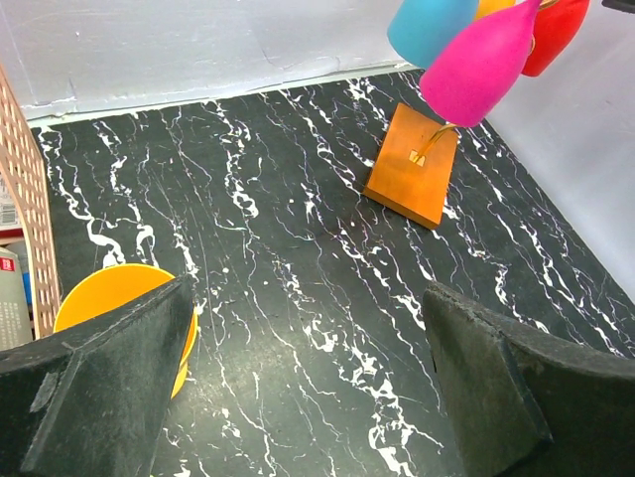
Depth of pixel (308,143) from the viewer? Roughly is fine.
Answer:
Approximately 0.59 meters.
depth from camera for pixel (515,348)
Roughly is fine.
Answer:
0.08 meters from the camera.
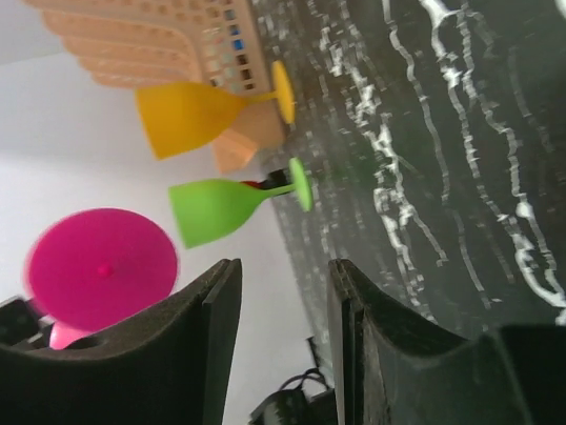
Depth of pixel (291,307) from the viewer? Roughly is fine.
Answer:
Approximately 0.90 meters.
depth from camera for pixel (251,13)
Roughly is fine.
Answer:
0.55 meters from the camera.
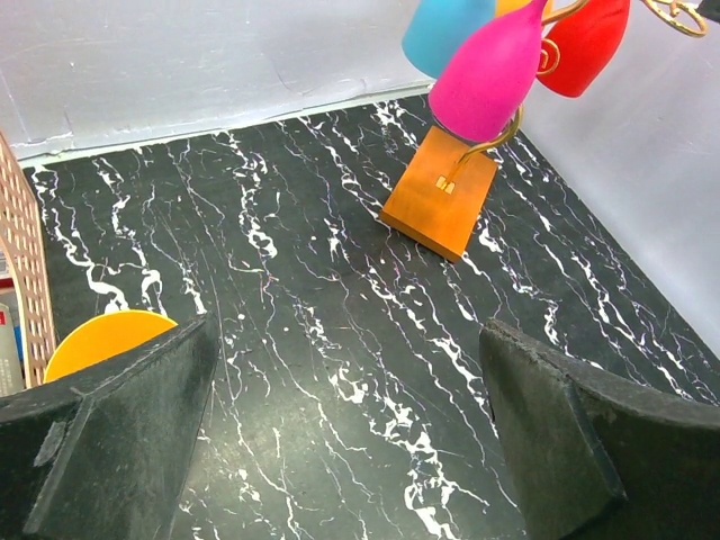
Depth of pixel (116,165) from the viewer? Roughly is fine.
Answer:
Approximately 0.51 meters.
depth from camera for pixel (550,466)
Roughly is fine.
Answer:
0.09 meters from the camera.
